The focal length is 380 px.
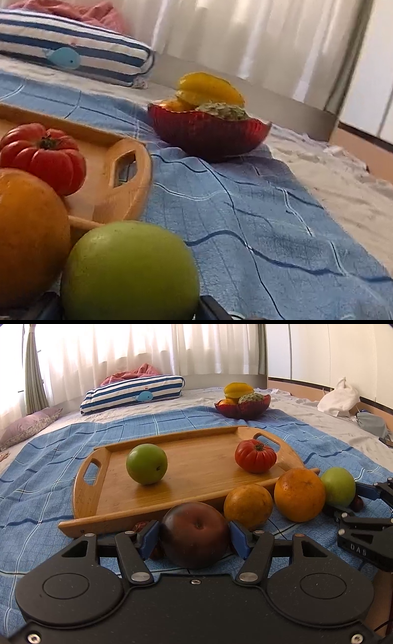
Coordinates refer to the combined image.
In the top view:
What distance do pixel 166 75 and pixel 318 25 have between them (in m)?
0.80

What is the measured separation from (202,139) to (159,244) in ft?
1.57

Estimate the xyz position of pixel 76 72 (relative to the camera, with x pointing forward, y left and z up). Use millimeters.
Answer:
(1155, 365, 282)

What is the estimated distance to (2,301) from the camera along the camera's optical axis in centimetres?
13.5

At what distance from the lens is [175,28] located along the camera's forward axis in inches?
66.97

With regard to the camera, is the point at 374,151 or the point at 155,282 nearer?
the point at 155,282

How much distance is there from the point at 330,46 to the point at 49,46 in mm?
1336

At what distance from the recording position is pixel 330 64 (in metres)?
1.82

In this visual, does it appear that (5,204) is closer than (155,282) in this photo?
No

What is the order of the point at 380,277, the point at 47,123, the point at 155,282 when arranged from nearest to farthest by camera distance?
1. the point at 155,282
2. the point at 380,277
3. the point at 47,123

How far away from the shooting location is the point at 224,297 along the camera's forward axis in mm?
202

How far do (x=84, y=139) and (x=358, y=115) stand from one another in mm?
1382

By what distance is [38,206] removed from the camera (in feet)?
0.50

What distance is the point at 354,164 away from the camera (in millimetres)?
1285

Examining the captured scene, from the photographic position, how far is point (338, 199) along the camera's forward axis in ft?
2.11

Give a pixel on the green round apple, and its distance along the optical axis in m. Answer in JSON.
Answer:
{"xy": [128, 286], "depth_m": 0.117}

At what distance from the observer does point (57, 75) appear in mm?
988

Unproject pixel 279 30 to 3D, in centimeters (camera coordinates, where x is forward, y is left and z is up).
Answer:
(175.4, -41.1, 62.1)
